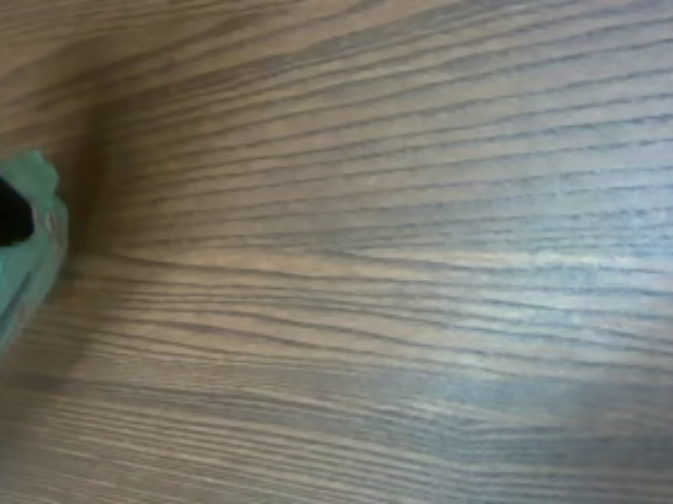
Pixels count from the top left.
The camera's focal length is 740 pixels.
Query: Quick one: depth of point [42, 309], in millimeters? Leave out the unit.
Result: 411
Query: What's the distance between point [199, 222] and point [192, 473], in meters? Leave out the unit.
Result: 0.129
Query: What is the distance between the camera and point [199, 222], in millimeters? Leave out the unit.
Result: 380
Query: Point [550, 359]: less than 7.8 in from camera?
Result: No.
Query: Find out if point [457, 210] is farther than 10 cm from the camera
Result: Yes.
